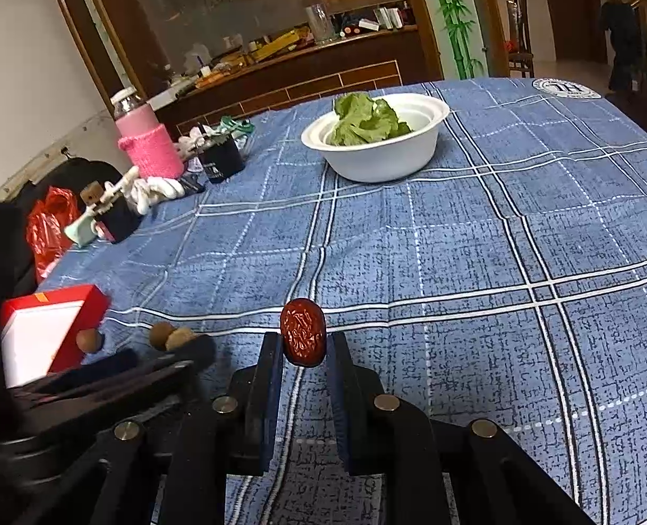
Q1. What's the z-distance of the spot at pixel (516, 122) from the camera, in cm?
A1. approx. 31.1 centimeters

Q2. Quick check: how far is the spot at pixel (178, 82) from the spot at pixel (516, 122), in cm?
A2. approx. 136.6 centimeters

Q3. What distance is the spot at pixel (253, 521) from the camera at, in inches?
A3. approx. 4.5 inches

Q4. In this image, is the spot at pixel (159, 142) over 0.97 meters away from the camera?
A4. no

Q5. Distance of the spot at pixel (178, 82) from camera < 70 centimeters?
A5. no

